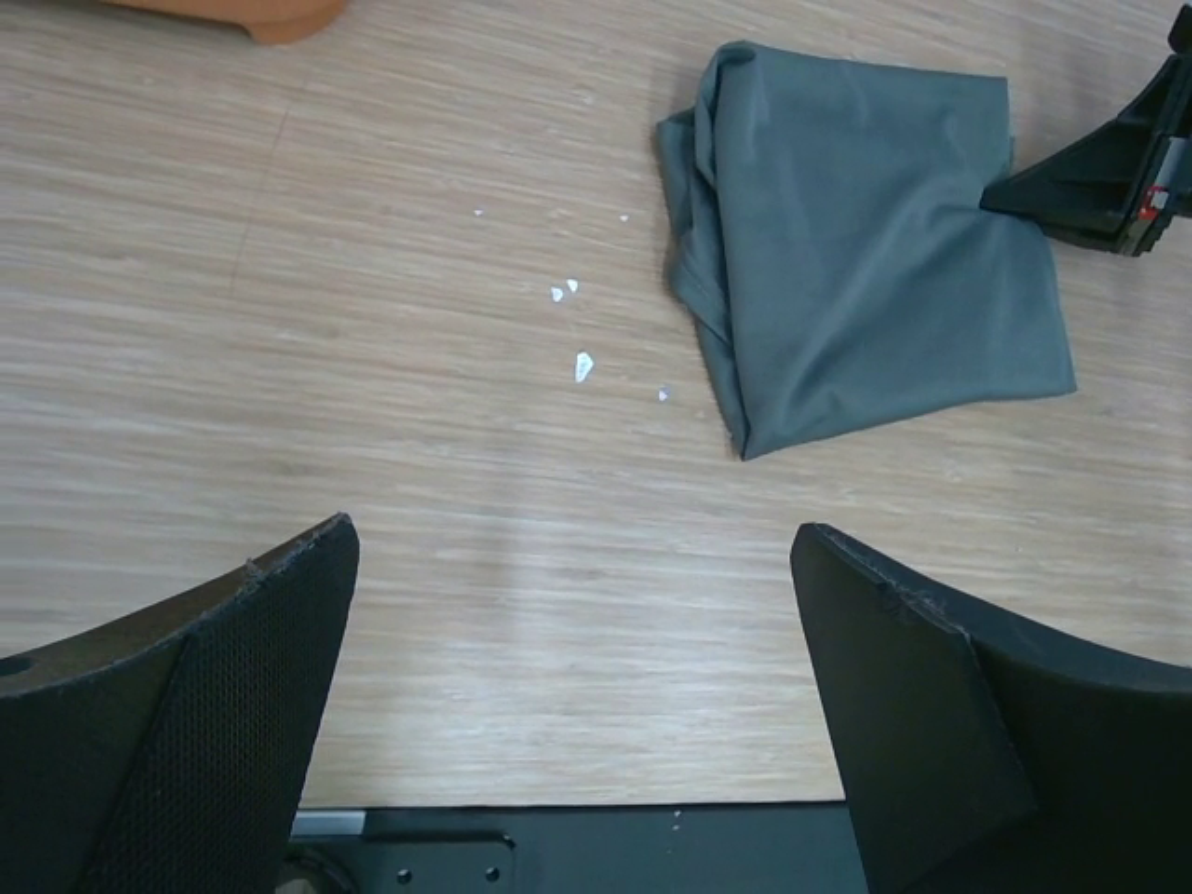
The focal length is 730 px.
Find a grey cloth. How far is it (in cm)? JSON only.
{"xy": [853, 293], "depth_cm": 40.2}
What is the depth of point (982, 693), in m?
0.081
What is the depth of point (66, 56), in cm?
33.9
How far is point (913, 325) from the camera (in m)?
0.413
